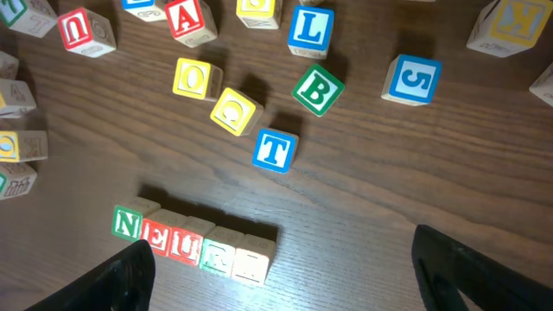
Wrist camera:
(1) Which of the blue-bordered cube @ 277,142 or the blue-rimmed cube @ 413,72 could be slid right, as the camera sees it, without getting any closer to the other?
Solution: the blue-rimmed cube
(2) In image pixels, stepping by dx = x of the blue-bordered cube @ 277,142 minus x of the blue-rimmed cube @ 413,72 moves you which way, right or left?
Solution: left
(3) Suppose you tipped the photo onto its side so its top edge faced right. Which of the green cube @ 317,91 or the blue-bordered cube @ 277,142 would sit nearer the right edge?
Solution: the green cube
